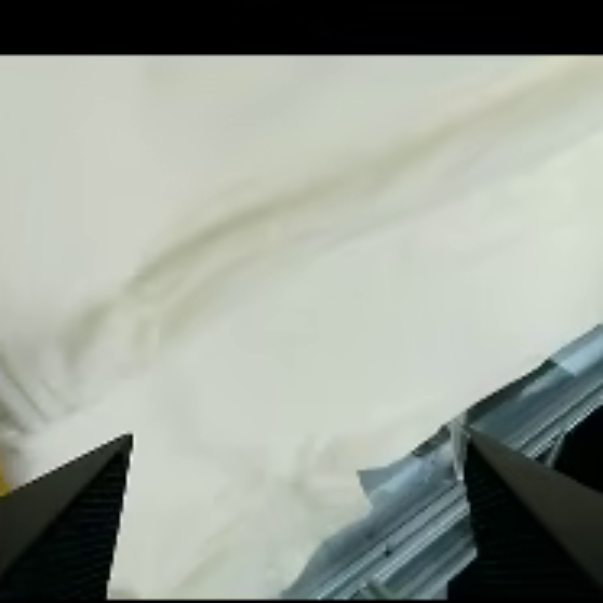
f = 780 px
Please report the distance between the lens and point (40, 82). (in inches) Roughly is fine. Somewhere near 8 inches.
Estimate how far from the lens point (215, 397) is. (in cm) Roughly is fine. Roughly 33 centimetres.
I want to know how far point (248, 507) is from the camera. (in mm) 403 millimetres from the camera.
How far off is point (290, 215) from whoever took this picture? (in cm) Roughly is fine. Estimated at 30 centimetres.
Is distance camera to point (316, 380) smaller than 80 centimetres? Yes
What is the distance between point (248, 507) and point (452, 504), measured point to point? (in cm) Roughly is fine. My estimate is 31 centimetres.
